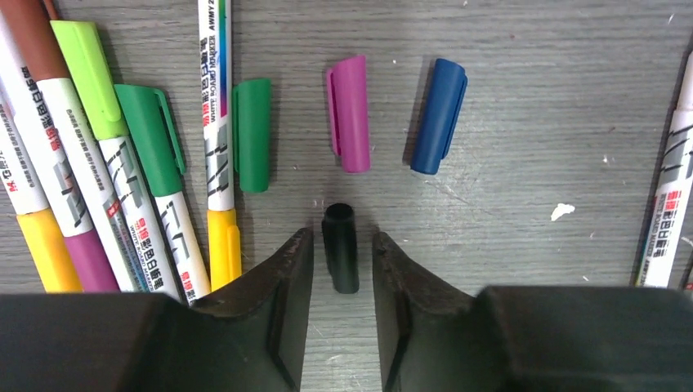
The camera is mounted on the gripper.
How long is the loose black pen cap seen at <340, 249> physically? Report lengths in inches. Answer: 1.6 inches
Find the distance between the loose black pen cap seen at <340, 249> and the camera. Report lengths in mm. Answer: 142 millimeters
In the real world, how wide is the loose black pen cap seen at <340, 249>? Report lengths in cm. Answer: 1.4 centimeters
